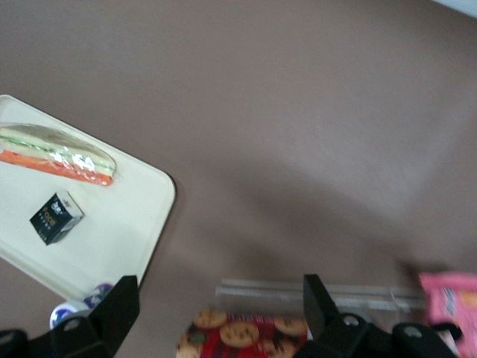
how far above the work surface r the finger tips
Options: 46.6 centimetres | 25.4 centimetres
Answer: 25.4 centimetres
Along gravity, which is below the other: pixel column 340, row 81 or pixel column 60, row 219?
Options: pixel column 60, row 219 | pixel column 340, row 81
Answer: pixel column 340, row 81
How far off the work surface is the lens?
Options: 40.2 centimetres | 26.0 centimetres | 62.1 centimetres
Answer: 40.2 centimetres
